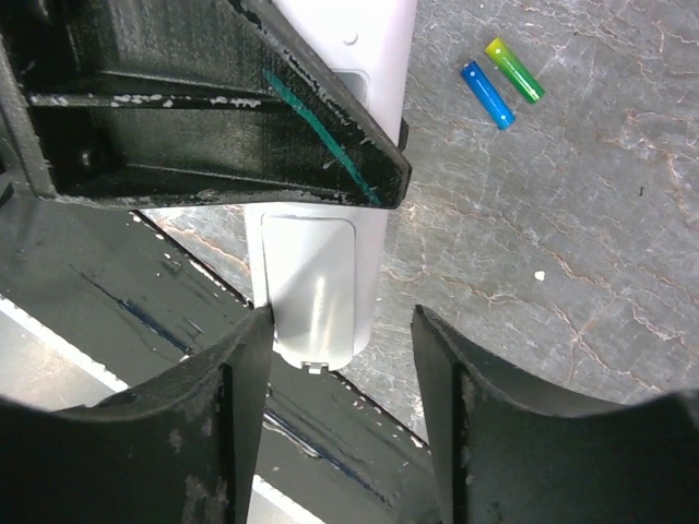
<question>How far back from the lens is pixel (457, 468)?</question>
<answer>In camera coordinates, pixel (457, 468) has a depth of 0.094 meters.</answer>
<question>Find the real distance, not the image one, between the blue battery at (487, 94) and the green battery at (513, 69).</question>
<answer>From the blue battery at (487, 94) to the green battery at (513, 69) it is 0.019 meters.</answer>
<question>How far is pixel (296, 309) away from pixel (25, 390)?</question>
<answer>Measured in 3D, the distance from pixel (296, 309) to pixel (25, 390) is 0.314 meters.</answer>
